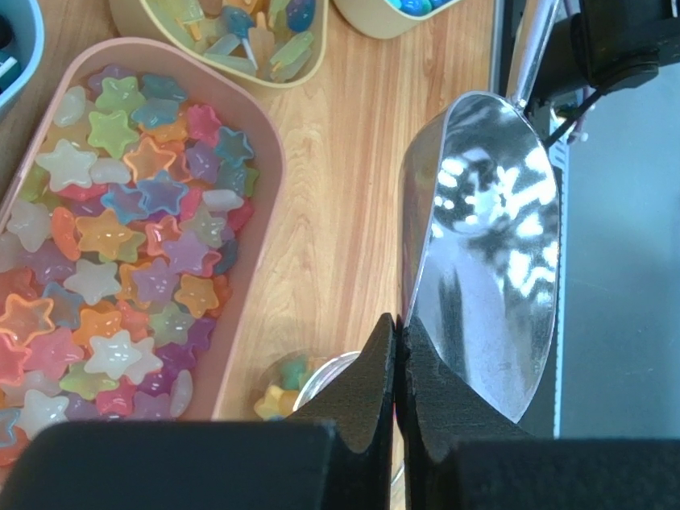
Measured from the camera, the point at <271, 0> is 0.308 metres away.
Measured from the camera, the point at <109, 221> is 0.243 metres away.
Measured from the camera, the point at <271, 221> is 0.266 metres away.
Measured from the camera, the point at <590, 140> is 0.558 metres away.
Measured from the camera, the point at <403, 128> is 0.389 metres away.
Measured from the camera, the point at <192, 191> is 0.267 metres away.
